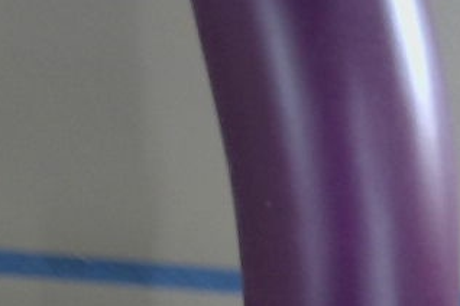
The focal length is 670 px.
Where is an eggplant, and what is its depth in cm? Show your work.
Position in the image: (314, 25)
Opposite edges: (230, 172), (452, 141)
Span in the image = sqrt((452 - 230)^2 + (172 - 141)^2) = 224 px
Actual span: about 4.2 cm
Distance = focal length * actual span / span in the image = 670 * 4.2 / 224 = 12.6 cm
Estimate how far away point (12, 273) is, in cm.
26.3
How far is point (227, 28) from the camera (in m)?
0.120
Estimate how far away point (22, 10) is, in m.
0.271
